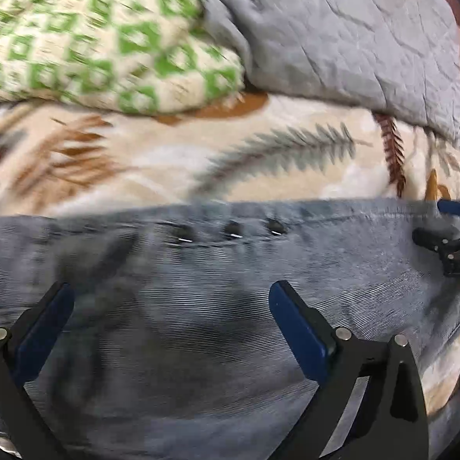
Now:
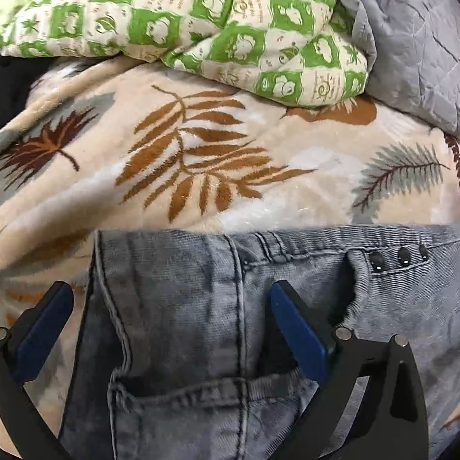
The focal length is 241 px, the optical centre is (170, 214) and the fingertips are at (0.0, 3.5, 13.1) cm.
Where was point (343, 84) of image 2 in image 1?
[205, 84]
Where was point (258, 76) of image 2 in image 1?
[118, 97]
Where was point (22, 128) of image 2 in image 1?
out of view
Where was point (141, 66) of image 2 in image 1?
[47, 103]
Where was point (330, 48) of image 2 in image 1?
[186, 55]
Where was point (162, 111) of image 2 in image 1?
[51, 138]
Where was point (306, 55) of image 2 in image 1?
[160, 69]
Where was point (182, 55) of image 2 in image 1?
[64, 92]
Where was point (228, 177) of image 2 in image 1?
[75, 180]
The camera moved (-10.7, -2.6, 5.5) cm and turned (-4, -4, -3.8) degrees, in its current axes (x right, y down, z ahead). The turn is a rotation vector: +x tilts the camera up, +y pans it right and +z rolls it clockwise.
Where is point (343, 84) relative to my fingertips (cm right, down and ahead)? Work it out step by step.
In image 1: (205, 84)
Lens distortion: too large to triangulate
Estimated depth ≈ 16.0 cm
Right of the camera ≈ 16.7 cm
Down from the camera ≈ -12.5 cm
Offset = (right, down, depth) - fingertips = (16.7, -12.5, 16.0) - (0.0, 3.5, 13.1) = (16.7, -16.0, 2.9) cm
Would closing now pinch that exact spot? no
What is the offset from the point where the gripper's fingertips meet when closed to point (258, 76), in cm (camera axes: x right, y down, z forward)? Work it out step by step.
In image 1: (118, 97)
Lens distortion: too large to triangulate
Estimated depth ≈ 17.1 cm
Right of the camera ≈ 7.6 cm
Down from the camera ≈ -11.8 cm
Offset = (right, down, depth) - fingertips = (7.6, -11.8, 17.1) - (0.0, 3.5, 13.1) = (7.6, -15.3, 4.0) cm
Would closing now pinch that exact spot? no
